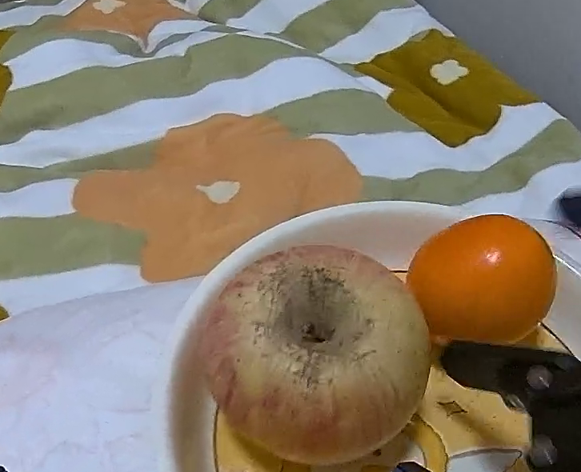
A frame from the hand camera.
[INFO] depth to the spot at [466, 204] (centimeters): 58.0
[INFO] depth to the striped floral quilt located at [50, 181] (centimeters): 59.6
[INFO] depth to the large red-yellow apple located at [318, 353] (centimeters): 16.7
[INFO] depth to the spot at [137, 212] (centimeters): 56.0
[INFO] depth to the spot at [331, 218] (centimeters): 25.5
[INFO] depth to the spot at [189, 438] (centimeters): 18.7
